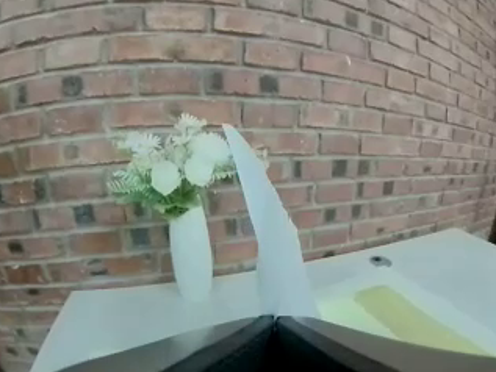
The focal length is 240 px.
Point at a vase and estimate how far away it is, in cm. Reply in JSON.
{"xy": [190, 228], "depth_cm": 38.2}
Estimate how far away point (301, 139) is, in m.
0.489
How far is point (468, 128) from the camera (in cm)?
69.3
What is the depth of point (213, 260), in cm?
49.8
